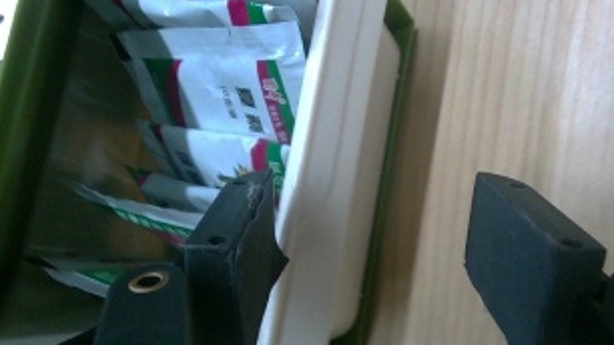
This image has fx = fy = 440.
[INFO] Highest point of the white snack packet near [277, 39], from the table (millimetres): 101
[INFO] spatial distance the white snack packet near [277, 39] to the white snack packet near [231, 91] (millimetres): 26
